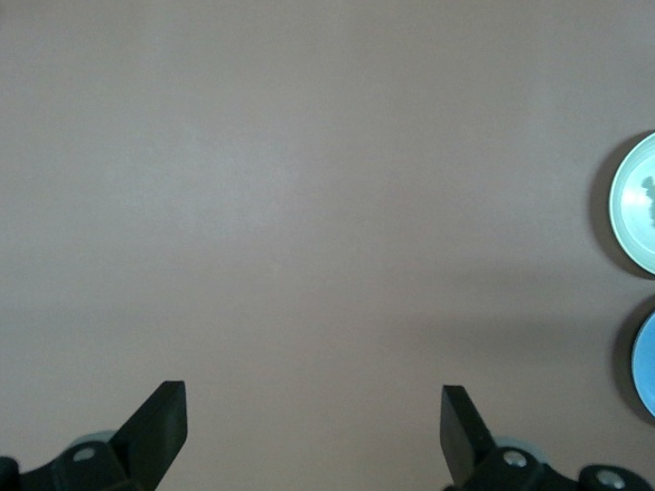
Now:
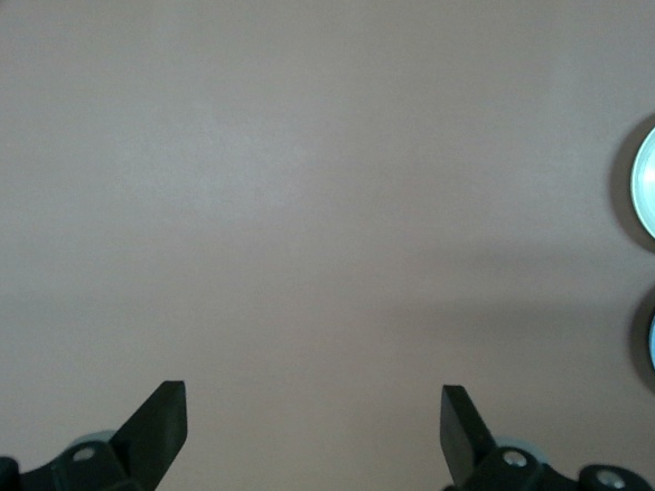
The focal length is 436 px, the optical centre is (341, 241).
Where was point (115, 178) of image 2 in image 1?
[101, 198]
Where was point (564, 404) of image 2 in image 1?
[548, 427]
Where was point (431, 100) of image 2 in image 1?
[412, 123]
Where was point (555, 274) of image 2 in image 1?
[537, 295]
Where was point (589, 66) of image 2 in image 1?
[566, 91]
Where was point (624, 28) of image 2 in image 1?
[599, 55]
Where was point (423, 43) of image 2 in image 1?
[405, 68]
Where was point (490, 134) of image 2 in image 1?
[471, 157]
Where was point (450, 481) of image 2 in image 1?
on the gripper
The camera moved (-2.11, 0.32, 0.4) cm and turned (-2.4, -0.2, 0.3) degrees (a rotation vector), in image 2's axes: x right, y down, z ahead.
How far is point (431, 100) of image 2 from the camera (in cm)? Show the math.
In image 1: (412, 123)
Lens distortion: small
Without the rotation = (412, 123) rotated by (2.4, 0.2, -0.3) degrees = (414, 103)
Shift in x = 414 - 431 = -17 px
Pixels from centre = 414 - 341 = 73 px
Depth = (focal length · move right - pixels from centre · move ahead) / shift = (436 · (-2.11) - 73 · 0.4) / (-17) = (-919.96 - 29.2) / (-17) = -949.16 / (-17) = 55.8 cm
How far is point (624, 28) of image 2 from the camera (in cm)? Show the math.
In image 1: (599, 55)
Lens distortion: small
Without the rotation = (599, 55) rotated by (2.4, 0.2, -0.3) degrees = (605, 31)
Shift in x = 605 - 624 = -19 px
Pixels from centre = 605 - 341 = 264 px
Depth = (focal length · move right - pixels from centre · move ahead) / shift = (436 · (-2.11) - 264 · 0.4) / (-19) = (-919.96 - 105.6) / (-19) = -1025.56 / (-19) = 54.0 cm
